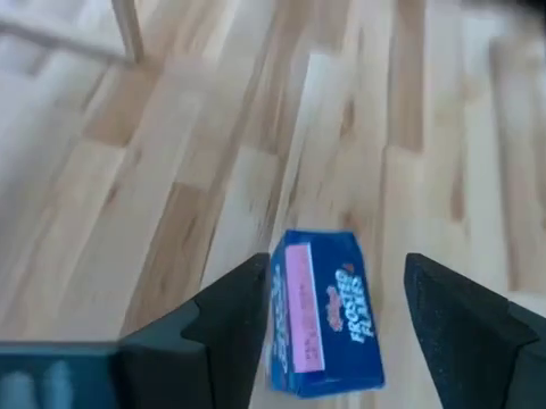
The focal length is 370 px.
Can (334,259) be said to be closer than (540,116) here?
Yes

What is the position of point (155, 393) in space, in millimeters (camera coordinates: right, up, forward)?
(-13, -21, 42)

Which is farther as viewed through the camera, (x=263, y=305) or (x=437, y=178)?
(x=437, y=178)

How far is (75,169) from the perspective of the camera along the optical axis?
30.3cm

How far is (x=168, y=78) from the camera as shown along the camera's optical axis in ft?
1.155

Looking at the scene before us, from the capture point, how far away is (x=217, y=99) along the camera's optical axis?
13.80 inches

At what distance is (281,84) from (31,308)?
0.276 m

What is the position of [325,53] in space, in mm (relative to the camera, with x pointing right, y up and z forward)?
(58, 164, 397)

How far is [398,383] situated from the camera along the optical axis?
0.872 ft

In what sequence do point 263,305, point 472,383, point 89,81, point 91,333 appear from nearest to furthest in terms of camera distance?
point 472,383 < point 263,305 < point 91,333 < point 89,81

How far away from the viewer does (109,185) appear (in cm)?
30.1

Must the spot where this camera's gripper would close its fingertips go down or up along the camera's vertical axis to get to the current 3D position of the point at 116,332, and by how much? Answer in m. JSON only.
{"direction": "down", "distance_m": 0.066}

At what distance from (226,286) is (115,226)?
0.234 m

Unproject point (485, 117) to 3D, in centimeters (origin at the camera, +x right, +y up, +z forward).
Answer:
(24.1, 9.9, 39.6)

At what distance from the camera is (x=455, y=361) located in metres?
0.074

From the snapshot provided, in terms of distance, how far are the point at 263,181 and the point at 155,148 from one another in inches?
3.71

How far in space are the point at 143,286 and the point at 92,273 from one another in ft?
0.119

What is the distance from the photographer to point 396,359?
273 millimetres

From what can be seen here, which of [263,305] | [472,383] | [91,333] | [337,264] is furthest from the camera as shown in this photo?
[91,333]

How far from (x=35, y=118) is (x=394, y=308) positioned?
0.328m

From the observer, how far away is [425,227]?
325 millimetres

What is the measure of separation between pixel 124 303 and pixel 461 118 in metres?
0.373

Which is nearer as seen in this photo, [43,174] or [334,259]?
[334,259]

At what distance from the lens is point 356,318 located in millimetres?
160

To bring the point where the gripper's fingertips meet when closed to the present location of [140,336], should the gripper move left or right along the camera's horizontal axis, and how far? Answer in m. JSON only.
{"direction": "left", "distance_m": 0.043}

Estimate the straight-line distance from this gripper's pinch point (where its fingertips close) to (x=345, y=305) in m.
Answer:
0.061

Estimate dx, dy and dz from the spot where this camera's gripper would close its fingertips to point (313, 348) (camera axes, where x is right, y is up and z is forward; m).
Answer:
(-0.004, -0.041, 0.046)
